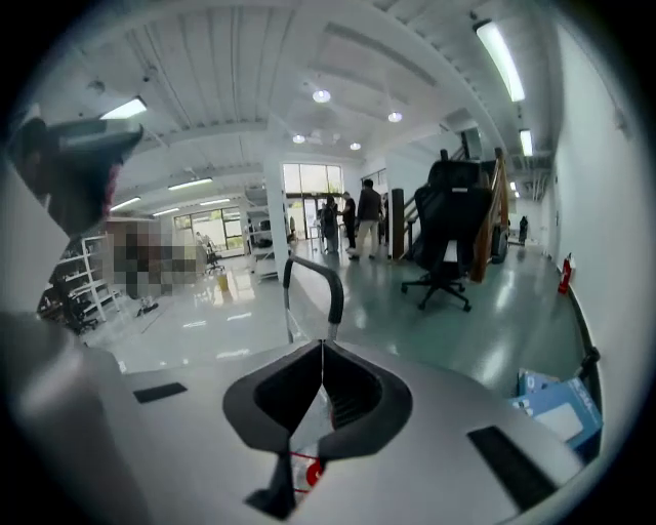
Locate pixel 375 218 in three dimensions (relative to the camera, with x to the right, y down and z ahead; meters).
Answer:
(0.880, -0.841, 2.650)

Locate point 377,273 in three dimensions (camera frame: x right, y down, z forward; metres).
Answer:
(0.711, 0.103, 2.096)

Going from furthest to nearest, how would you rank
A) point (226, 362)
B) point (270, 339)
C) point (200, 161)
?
point (200, 161) > point (270, 339) > point (226, 362)

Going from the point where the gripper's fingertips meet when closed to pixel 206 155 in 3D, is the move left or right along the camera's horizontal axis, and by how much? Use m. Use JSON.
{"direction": "left", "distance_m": 2.418}

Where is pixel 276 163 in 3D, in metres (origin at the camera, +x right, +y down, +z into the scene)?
(-0.900, -1.839, 2.431)

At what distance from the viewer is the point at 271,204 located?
8.390 ft

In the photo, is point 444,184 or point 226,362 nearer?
point 444,184

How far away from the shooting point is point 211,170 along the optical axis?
116.21 inches

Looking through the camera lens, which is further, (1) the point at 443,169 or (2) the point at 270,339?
(2) the point at 270,339

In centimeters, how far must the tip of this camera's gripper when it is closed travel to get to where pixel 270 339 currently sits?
147.0

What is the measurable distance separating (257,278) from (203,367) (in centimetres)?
239.4

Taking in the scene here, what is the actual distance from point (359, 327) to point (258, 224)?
10.035ft

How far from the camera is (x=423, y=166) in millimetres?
2574

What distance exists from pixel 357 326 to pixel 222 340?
4.320ft

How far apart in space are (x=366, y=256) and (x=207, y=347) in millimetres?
2903

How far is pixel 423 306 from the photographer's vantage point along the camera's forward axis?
1.111m

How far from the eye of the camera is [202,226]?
480.5 cm

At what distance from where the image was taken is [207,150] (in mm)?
2134

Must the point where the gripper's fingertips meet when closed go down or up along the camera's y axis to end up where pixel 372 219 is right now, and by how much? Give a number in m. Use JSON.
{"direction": "up", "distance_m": 0.871}

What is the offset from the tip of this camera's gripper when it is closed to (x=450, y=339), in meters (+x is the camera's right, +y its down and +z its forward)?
(0.769, 0.402, 0.647)

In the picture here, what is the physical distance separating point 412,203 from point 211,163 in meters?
4.320

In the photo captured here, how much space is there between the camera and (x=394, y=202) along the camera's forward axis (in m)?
2.347

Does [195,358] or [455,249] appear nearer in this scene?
[455,249]

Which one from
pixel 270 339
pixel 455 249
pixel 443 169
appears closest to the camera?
pixel 443 169

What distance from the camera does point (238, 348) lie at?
1.213 meters

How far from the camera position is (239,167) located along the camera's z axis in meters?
3.192

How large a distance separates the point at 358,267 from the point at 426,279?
1.275 meters
